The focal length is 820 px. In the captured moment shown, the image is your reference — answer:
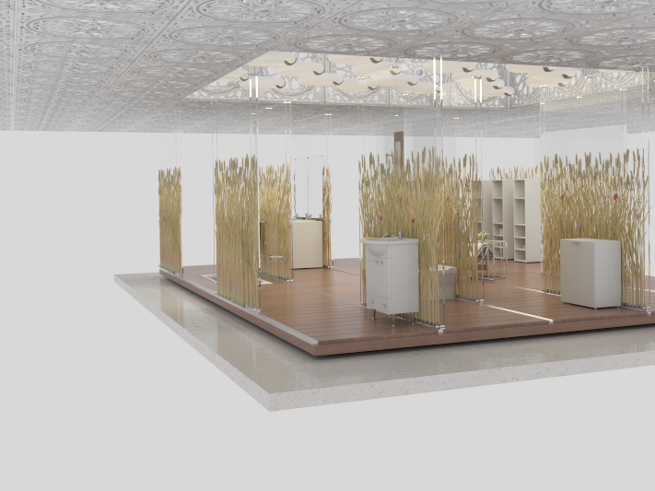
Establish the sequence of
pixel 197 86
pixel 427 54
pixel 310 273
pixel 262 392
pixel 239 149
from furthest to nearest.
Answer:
1. pixel 310 273
2. pixel 197 86
3. pixel 239 149
4. pixel 427 54
5. pixel 262 392

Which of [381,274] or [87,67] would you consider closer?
[381,274]

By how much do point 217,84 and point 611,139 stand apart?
22.0 feet

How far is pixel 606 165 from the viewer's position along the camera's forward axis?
9.00 m

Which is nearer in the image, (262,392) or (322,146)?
(262,392)

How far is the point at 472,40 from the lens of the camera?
26.3 ft

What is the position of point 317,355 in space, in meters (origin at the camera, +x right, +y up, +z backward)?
(-0.09, -0.95, -7.19)

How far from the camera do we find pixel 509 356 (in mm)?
7250

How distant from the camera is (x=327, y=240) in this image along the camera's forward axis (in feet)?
45.1

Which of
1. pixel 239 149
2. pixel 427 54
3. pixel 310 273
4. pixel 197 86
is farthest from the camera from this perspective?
pixel 310 273

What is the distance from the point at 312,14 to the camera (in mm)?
6766

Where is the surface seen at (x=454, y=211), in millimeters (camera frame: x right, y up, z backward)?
(1521, 408, -9725)

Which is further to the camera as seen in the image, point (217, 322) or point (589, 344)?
point (217, 322)

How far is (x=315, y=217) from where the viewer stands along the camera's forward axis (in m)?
14.2

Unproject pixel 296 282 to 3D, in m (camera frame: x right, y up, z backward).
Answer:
(-0.45, -0.53, -11.85)

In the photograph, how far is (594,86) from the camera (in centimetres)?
912

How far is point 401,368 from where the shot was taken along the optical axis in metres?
6.82

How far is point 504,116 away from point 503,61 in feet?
24.5

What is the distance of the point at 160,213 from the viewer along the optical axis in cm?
1423

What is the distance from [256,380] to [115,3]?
124 inches

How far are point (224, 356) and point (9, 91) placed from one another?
6.41 meters

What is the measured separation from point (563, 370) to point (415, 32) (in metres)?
3.34

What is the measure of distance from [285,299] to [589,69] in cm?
666
